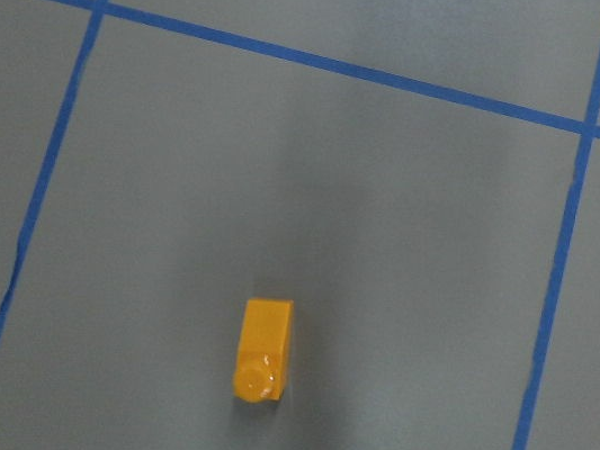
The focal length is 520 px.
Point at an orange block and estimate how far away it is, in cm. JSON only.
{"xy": [262, 353], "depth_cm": 35.8}
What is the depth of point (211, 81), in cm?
41.5
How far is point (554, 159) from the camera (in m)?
0.41
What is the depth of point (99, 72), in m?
0.42
